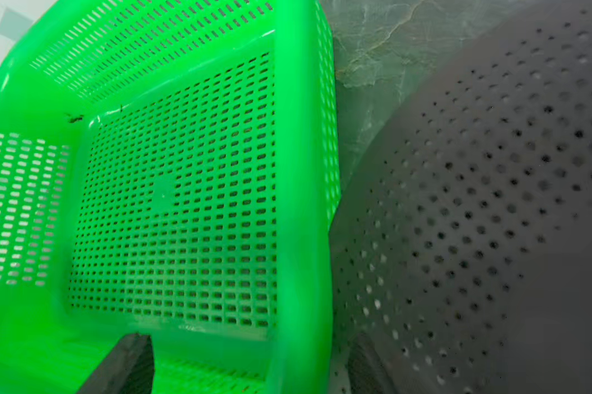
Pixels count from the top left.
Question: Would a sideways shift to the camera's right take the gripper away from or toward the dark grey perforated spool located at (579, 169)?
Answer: Toward

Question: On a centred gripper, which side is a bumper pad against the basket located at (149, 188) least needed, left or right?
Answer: Right

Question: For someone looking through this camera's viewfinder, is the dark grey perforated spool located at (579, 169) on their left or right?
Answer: Right

